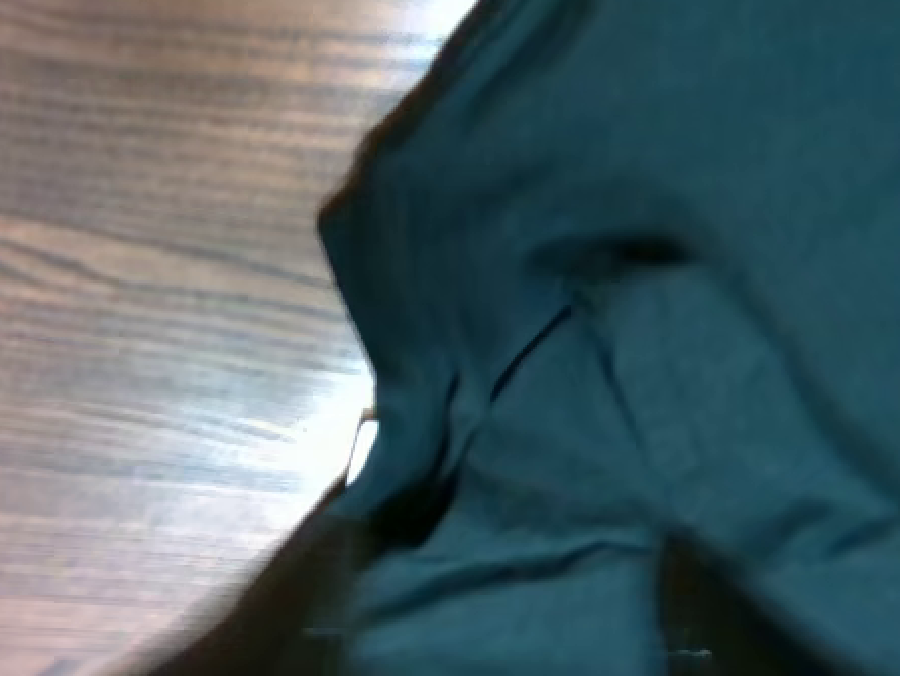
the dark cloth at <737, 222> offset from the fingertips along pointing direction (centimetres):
12
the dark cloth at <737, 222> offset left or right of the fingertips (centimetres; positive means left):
-7
